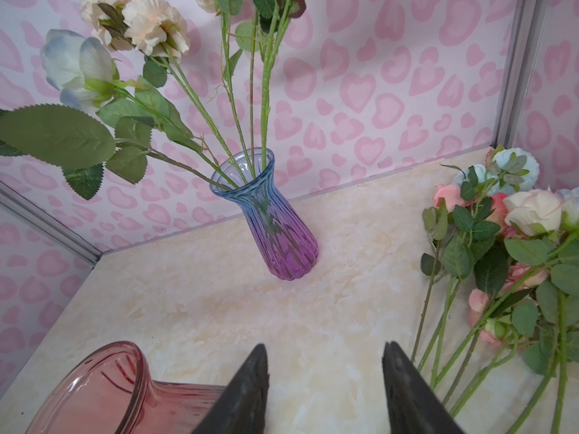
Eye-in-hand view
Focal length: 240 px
Query: If the green flower stem @ (225,15) were slid straight toward the pink vase @ (107,398), would it move right or left across the image?
[A] left [B] right
Result: A
Query: In a copy of this image mirrored top-to-bottom, is the green flower stem @ (225,15) to the left or right of the pink vase @ (107,398)?
[A] left [B] right
Result: B
